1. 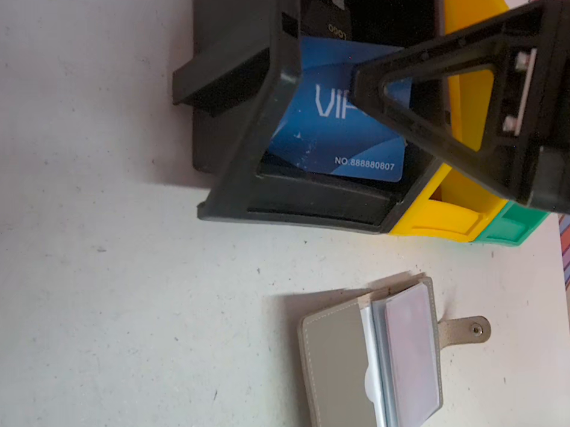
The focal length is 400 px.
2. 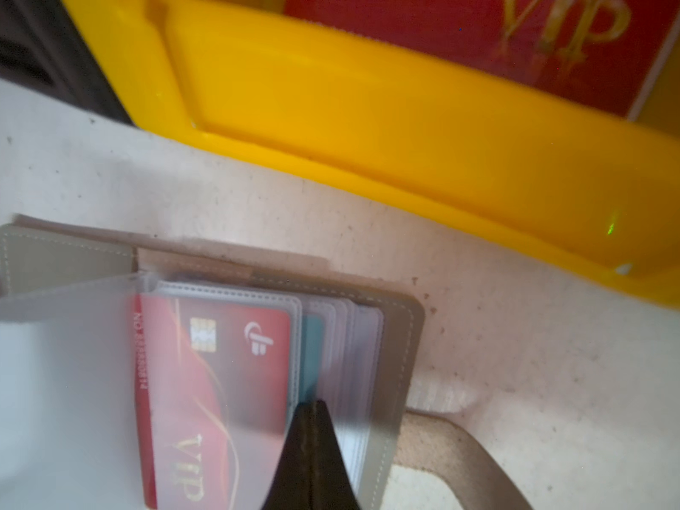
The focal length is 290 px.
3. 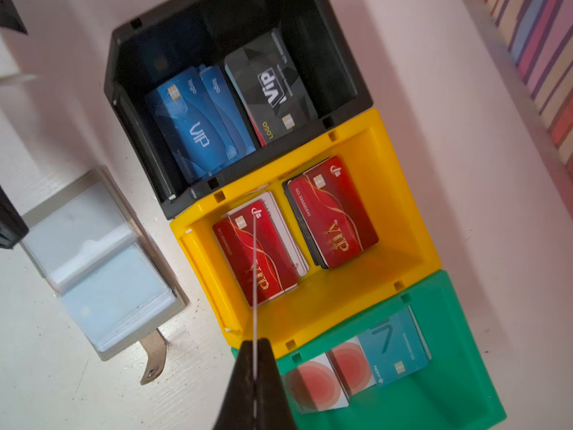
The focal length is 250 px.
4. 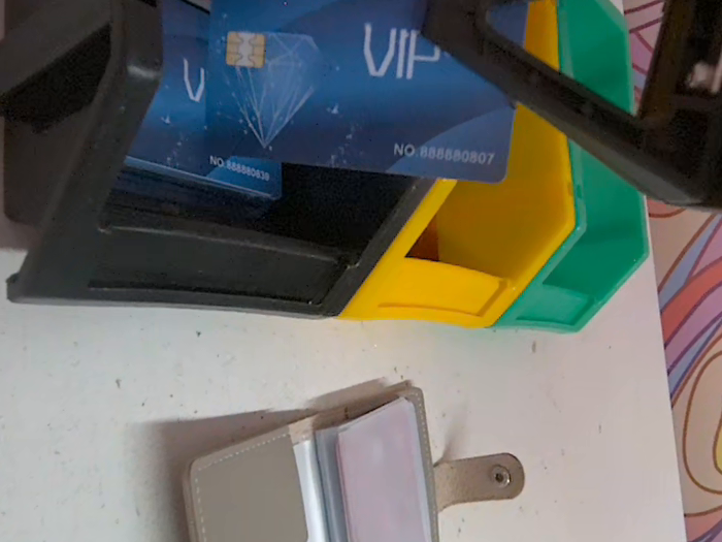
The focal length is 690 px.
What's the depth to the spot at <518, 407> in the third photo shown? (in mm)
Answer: 305 mm.
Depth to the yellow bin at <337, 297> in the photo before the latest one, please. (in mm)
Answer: Approximately 200 mm.
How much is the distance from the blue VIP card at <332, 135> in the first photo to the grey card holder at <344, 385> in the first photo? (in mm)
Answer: Roughly 134 mm in a straight line.
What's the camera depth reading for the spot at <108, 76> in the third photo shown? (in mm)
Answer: Depth: 177 mm.
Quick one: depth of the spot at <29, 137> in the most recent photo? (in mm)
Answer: It's 189 mm away.
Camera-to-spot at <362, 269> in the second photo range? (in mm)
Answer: 96 mm.
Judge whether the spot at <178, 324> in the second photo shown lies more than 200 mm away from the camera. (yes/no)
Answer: No
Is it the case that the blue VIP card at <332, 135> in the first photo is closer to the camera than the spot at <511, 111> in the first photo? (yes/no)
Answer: No
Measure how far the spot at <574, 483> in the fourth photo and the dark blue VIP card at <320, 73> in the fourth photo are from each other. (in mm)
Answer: Roughly 393 mm in a straight line.
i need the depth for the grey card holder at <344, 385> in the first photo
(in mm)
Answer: Its depth is about 229 mm.
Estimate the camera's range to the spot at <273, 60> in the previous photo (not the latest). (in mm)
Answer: Its depth is about 224 mm.
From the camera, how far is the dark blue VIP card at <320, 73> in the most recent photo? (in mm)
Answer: Estimated at 191 mm.
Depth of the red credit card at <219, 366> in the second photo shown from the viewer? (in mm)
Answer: 90 mm from the camera.
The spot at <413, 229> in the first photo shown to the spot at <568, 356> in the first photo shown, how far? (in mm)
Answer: approx 546 mm
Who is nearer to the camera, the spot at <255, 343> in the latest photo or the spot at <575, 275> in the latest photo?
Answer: The spot at <255, 343> in the latest photo is the nearer one.
